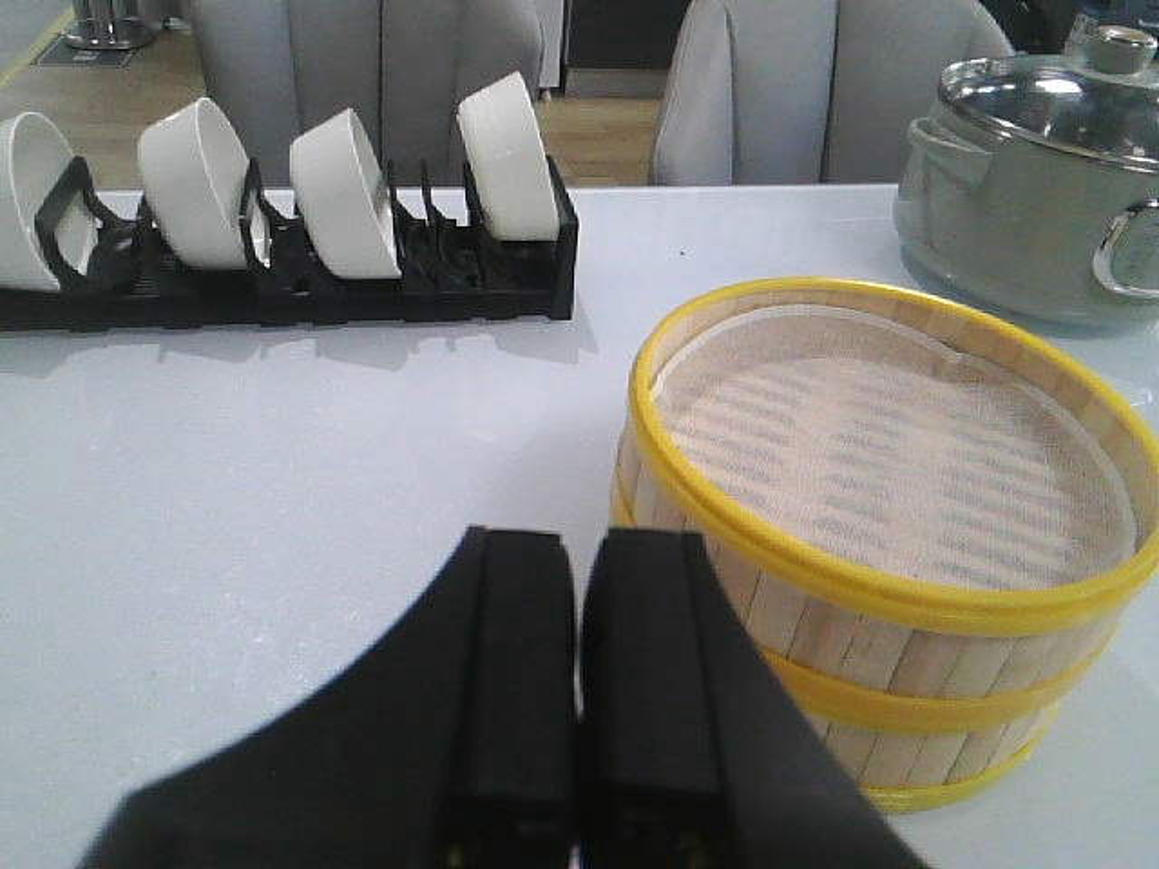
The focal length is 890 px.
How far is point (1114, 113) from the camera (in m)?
0.675
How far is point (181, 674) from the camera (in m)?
0.388
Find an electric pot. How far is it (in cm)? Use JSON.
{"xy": [1027, 190], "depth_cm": 63.8}
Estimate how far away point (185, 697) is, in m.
0.380
